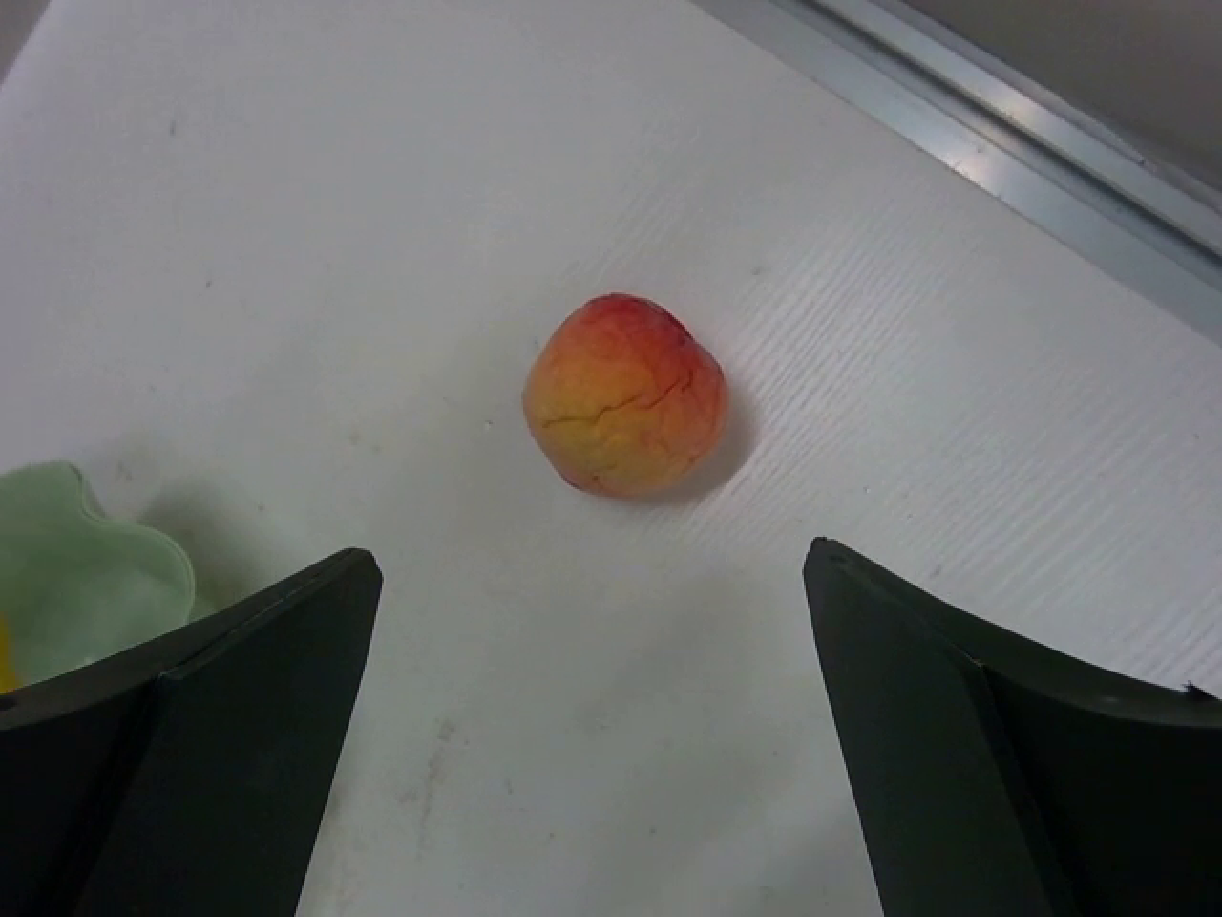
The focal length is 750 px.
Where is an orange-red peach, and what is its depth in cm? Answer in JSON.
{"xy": [625, 396], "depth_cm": 22.1}
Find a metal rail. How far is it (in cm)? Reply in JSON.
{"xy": [993, 134], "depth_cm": 26.5}
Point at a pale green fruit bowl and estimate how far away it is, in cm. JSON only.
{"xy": [86, 575], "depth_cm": 36.3}
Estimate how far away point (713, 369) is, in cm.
23.8
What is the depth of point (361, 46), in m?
0.343
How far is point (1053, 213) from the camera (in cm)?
24.9
